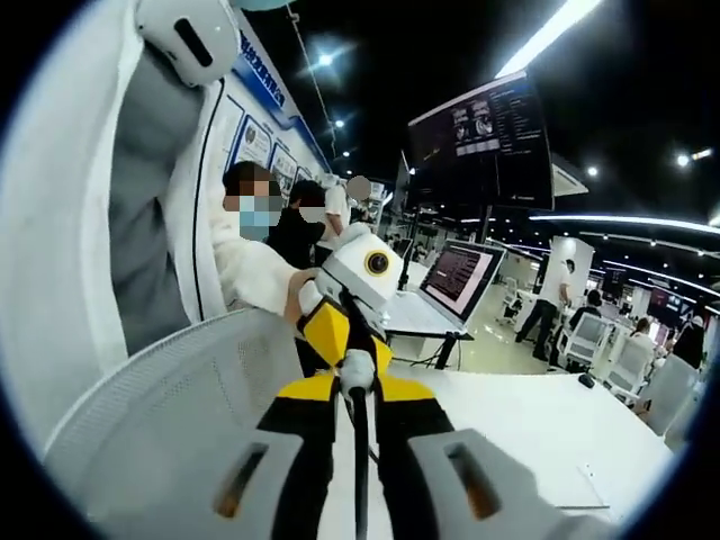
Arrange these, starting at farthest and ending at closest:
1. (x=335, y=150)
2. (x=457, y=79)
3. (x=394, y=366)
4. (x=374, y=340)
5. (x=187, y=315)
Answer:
(x=335, y=150) > (x=457, y=79) > (x=394, y=366) > (x=187, y=315) > (x=374, y=340)

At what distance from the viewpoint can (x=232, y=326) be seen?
0.770 ft

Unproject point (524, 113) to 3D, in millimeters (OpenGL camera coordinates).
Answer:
(383, 368, -359)

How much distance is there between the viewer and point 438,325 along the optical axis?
609 mm

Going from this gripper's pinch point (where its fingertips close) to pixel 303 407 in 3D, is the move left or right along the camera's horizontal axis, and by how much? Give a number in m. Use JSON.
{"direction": "left", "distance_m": 0.025}

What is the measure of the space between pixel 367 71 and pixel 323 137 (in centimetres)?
158.0

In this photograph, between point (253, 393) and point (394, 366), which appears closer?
point (253, 393)

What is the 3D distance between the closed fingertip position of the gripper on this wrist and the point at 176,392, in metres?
0.171

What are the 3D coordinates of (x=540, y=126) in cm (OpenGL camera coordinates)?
(40.0, 32.0, -33.6)

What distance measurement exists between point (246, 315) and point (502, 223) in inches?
226.92

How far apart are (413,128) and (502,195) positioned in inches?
18.69

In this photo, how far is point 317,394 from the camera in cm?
8.5

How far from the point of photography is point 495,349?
268.5 centimetres

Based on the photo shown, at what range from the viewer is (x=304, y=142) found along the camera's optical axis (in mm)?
2943

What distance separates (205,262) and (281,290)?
0.107 m

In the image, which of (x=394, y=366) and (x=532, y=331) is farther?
(x=532, y=331)

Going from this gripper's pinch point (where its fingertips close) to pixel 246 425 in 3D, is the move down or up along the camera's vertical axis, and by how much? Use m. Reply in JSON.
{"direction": "down", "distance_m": 0.119}

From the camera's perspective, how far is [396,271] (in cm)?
25.3

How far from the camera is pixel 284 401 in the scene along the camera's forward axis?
0.077 meters

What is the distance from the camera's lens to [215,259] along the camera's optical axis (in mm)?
274

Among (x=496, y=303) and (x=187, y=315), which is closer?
(x=187, y=315)

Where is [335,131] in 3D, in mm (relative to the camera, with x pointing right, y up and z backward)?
(-412, 2310, -3425)

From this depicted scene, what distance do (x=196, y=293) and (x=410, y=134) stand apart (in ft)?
2.990

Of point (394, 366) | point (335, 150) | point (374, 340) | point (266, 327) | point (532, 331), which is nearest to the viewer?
point (374, 340)

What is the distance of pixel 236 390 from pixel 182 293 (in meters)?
0.128

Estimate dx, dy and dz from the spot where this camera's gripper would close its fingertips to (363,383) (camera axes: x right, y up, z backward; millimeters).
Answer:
(-2, 3, 12)

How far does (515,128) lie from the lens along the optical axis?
40.2 centimetres
